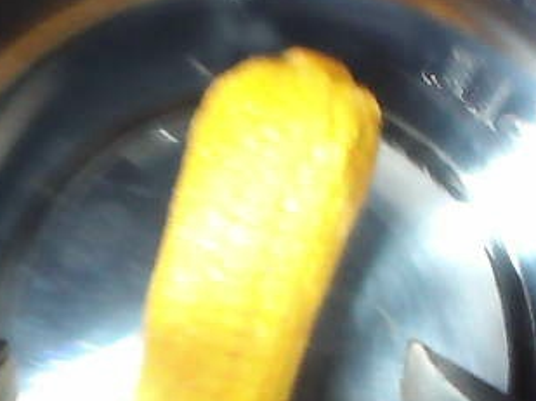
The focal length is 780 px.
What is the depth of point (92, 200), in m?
0.224
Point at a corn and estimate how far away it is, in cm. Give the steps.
Location: (229, 386)
Opposite edges: (145, 326), (299, 367)
Span in the image = √((299 − 145)² + (367 − 326)²) = 159 px
True span ≈ 3.2 cm
Distance = focal length × true span ÷ span in the image = 780 × 3.2 ÷ 159 = 15.7 cm
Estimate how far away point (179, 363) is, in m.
0.150
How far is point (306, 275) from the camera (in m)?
0.153
